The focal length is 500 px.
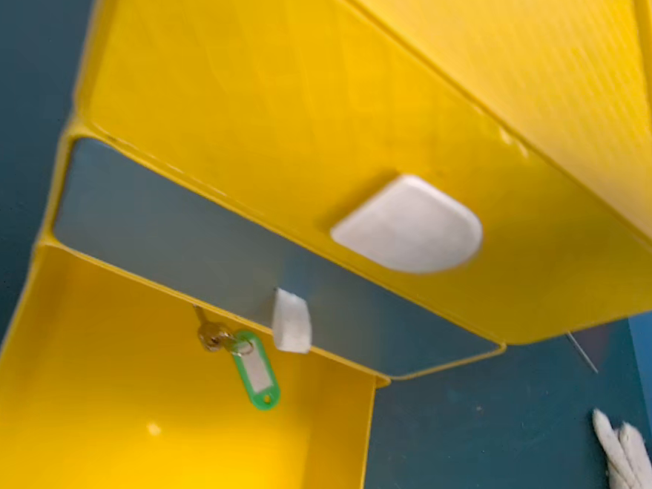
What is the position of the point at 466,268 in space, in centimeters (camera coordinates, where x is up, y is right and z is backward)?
(-0.8, 4.5, -16.6)

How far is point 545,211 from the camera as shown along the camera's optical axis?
142 millimetres

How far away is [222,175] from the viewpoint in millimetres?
138

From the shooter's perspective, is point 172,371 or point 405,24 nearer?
point 405,24

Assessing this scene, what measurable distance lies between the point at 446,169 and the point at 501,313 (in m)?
0.08

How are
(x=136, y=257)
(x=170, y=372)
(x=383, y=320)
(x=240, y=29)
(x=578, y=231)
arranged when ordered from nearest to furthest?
(x=240, y=29), (x=578, y=231), (x=136, y=257), (x=383, y=320), (x=170, y=372)

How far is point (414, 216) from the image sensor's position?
139mm

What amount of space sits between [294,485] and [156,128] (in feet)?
0.77

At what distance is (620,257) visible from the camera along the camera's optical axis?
15.5 cm

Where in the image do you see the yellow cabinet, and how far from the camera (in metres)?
[360, 65], 0.110 metres

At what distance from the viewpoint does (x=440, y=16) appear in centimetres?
12.0

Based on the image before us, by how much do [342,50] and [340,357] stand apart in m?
0.17

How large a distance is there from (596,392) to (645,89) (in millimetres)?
411

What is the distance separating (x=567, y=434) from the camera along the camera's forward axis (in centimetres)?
46.4

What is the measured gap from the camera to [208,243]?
0.547 ft

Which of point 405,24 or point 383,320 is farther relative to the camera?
point 383,320

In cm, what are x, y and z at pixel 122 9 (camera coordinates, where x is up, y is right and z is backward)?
(4.3, -4.1, -10.3)

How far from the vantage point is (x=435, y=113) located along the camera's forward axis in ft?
0.39
